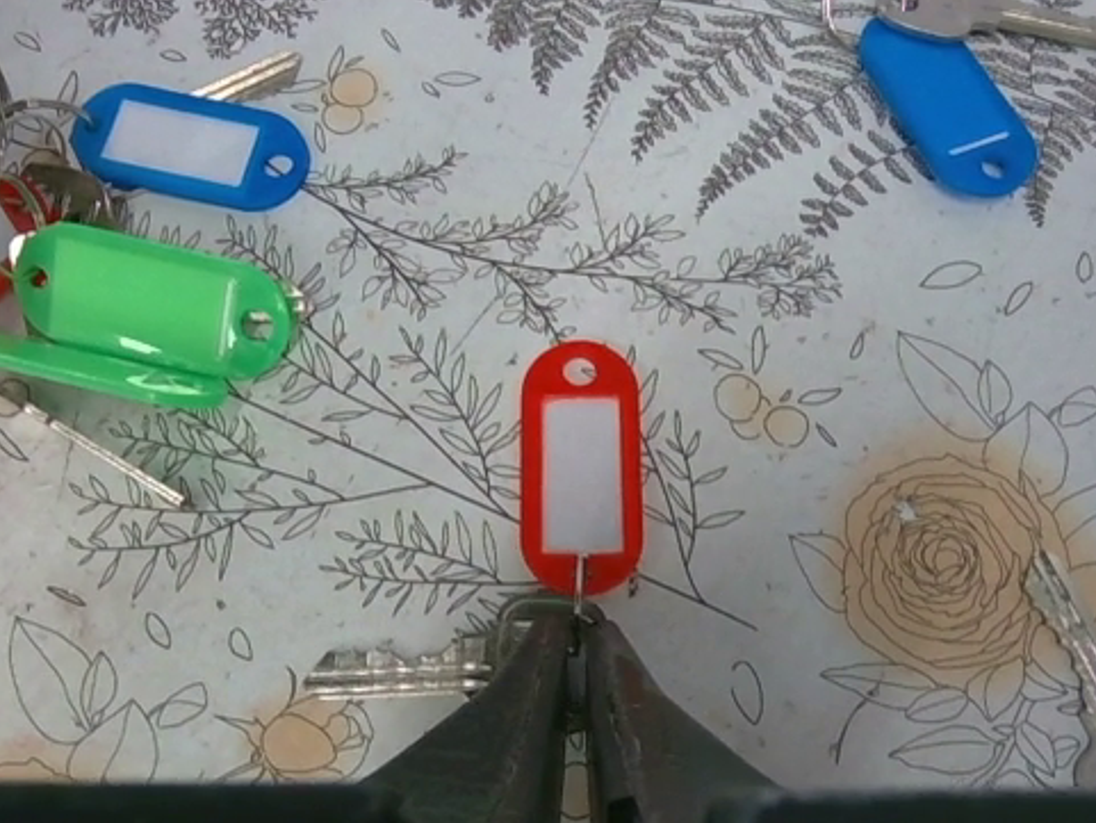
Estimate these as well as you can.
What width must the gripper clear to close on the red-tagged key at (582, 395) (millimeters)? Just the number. 21
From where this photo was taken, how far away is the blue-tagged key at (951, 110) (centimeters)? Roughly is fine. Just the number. 18
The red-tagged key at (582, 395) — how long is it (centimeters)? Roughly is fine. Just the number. 4
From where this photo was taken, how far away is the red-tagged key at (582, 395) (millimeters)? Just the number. 166
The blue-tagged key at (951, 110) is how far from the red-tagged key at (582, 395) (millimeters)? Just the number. 94
